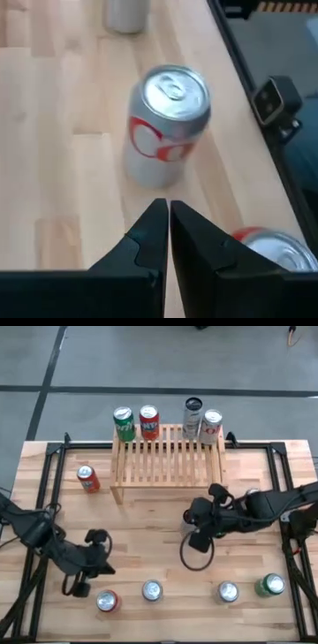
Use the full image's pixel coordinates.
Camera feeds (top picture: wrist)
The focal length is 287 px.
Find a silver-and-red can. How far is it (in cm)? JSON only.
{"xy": [165, 123], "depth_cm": 20.6}
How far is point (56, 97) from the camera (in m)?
0.347
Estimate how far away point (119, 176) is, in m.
0.312
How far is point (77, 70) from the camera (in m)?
0.369
